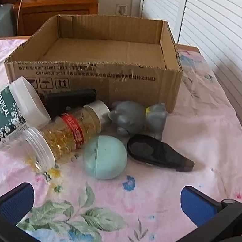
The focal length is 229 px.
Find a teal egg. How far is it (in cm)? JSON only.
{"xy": [105, 158], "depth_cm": 25.4}
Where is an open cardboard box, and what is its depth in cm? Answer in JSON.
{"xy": [97, 77], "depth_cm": 30.1}
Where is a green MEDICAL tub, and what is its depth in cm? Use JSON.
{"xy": [10, 113], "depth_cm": 25.0}
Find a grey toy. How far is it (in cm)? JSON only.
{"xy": [137, 120], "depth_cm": 28.1}
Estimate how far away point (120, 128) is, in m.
0.288
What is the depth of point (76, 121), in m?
0.265
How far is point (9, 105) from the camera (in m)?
0.253
